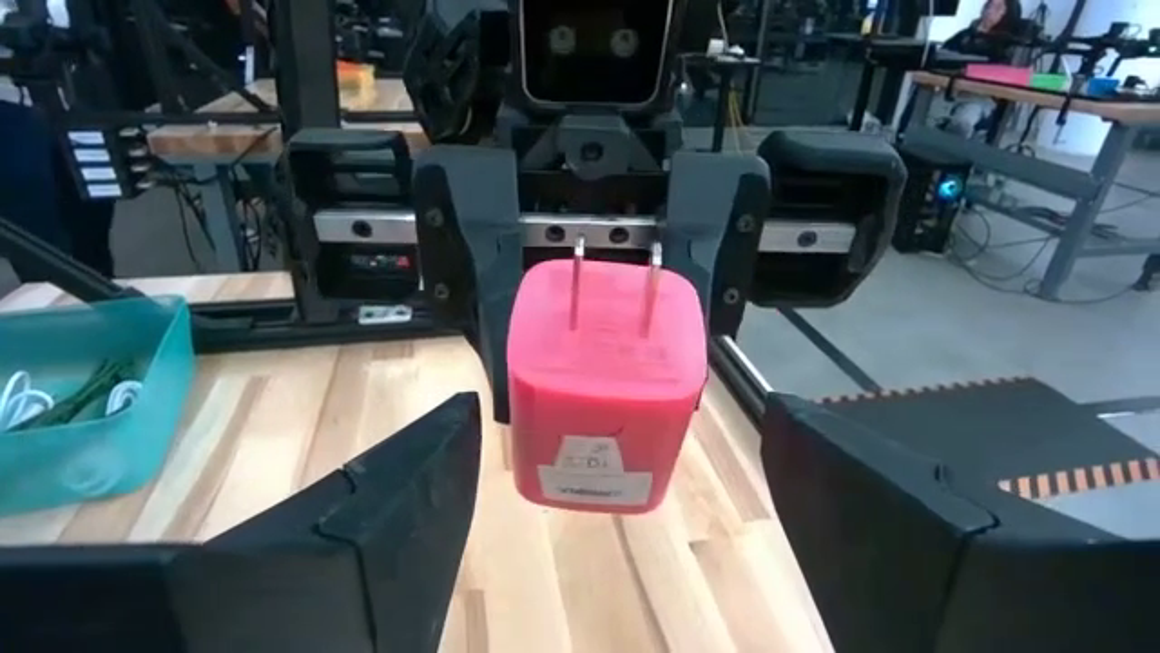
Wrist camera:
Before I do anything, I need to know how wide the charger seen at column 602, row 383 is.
3.2 cm
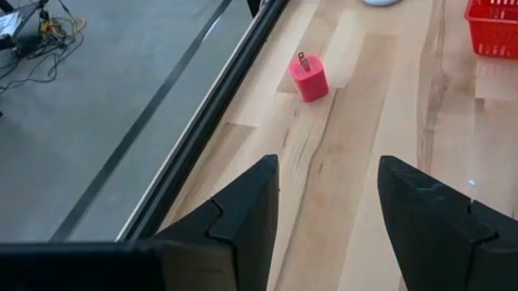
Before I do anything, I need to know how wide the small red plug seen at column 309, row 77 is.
3.6 cm
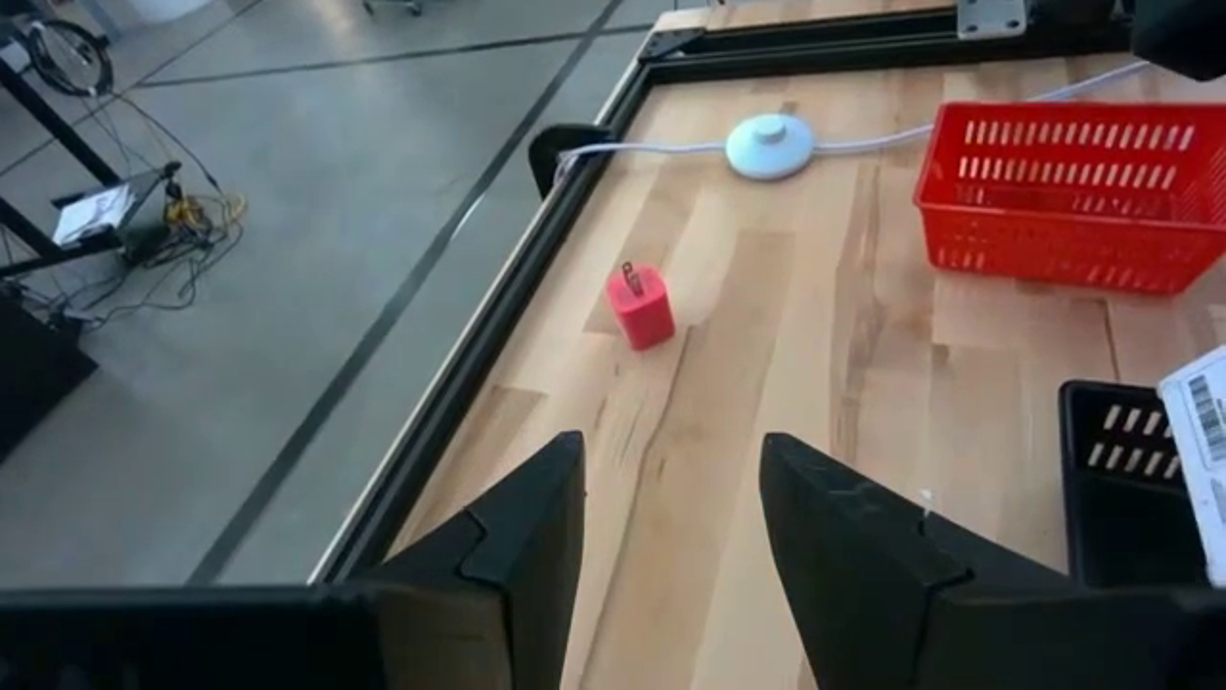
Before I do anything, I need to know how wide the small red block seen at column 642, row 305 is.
3.5 cm
